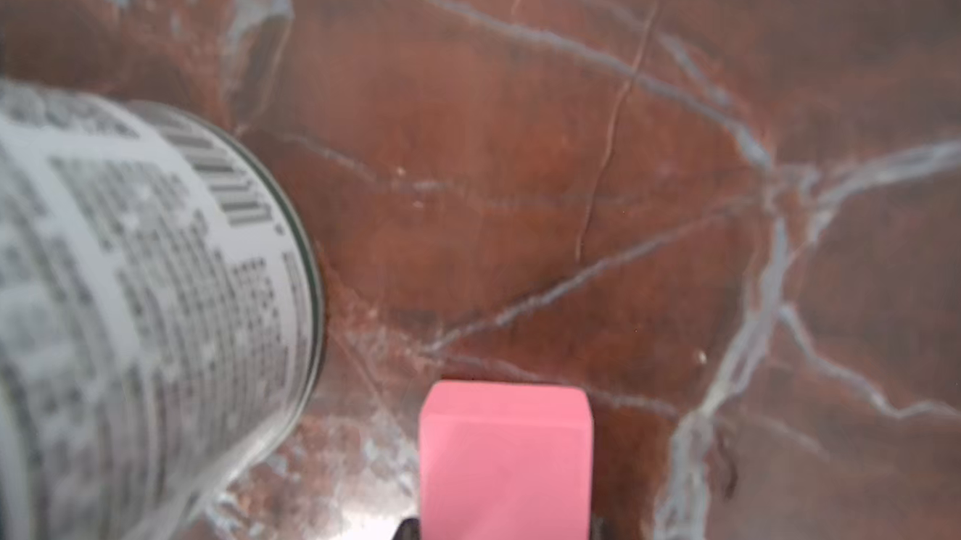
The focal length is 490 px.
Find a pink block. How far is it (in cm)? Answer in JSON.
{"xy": [503, 437], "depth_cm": 8.0}
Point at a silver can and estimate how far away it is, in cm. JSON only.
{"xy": [73, 289], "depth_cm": 4.8}
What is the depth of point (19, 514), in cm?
4.1
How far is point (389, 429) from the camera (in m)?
0.099
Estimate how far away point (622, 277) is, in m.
0.089
